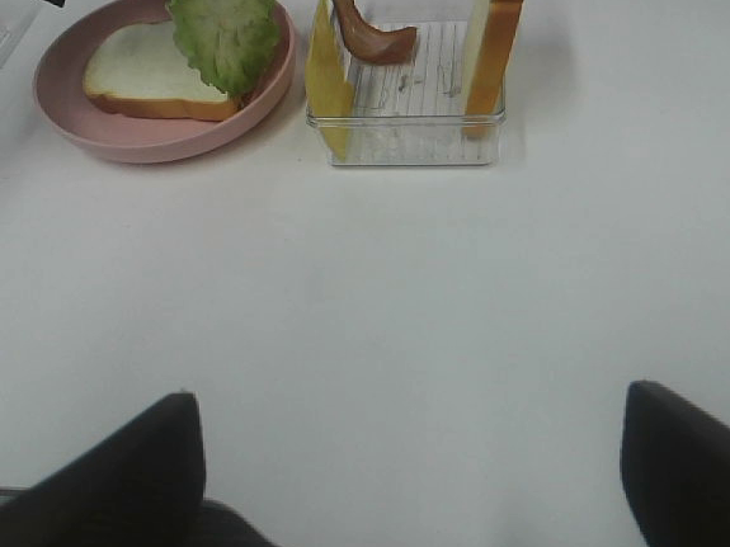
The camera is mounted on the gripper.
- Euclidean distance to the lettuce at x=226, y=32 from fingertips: 0.42 meters
